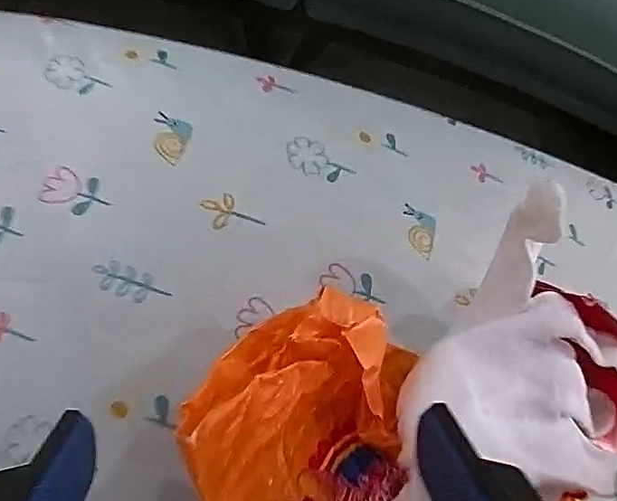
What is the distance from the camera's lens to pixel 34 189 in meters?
0.166

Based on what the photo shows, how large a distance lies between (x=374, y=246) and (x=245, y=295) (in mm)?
51

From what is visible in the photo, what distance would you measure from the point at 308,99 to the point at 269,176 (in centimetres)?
4.4

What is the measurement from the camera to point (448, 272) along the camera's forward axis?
20.4cm

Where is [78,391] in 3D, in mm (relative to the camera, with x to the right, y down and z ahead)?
(-65, 40, 145)

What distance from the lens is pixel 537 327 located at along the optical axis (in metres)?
0.152

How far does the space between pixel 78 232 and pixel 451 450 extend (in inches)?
5.03

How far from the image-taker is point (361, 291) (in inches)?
7.44

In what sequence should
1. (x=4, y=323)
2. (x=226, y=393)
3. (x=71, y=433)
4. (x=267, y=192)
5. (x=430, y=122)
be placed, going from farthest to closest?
1. (x=430, y=122)
2. (x=267, y=192)
3. (x=4, y=323)
4. (x=226, y=393)
5. (x=71, y=433)

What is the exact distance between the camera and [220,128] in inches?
7.87

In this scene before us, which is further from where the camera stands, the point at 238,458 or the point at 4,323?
the point at 4,323

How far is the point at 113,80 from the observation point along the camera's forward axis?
0.637ft

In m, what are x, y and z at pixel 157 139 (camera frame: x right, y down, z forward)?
(-0.053, -0.040, 0.190)

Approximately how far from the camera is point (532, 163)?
24.9 cm

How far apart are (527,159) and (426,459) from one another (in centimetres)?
18.4

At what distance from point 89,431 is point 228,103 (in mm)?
137

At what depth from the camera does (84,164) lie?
0.578 feet

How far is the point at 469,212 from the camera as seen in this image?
22.1 centimetres

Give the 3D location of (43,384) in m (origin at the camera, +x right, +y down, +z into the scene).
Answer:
(-0.074, 0.038, 0.142)

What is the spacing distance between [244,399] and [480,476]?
5.8 centimetres

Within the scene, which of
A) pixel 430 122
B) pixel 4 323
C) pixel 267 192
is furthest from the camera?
pixel 430 122

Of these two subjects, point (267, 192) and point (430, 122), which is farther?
point (430, 122)
